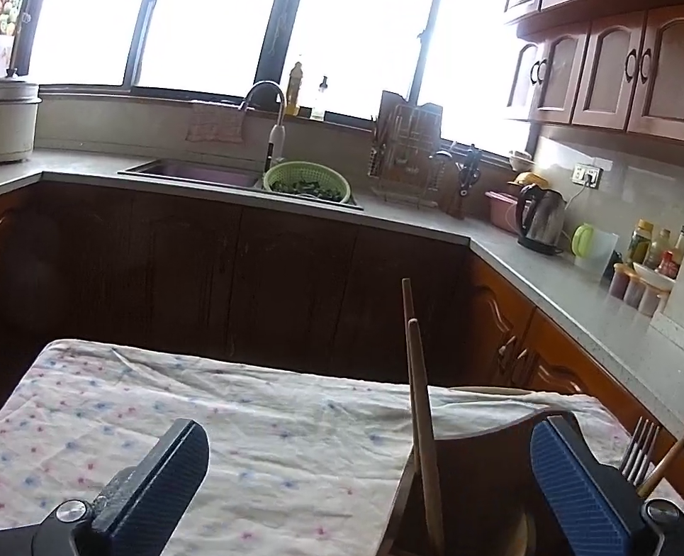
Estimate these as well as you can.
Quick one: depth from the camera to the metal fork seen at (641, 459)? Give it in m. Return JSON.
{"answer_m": 0.202}

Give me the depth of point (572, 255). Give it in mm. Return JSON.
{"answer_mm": 1503}

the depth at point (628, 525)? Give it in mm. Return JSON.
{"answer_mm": 59}

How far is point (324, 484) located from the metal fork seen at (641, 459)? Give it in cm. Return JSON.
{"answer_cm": 26.6}

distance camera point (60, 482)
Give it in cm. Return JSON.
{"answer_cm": 28.1}

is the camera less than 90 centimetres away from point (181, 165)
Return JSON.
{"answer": false}

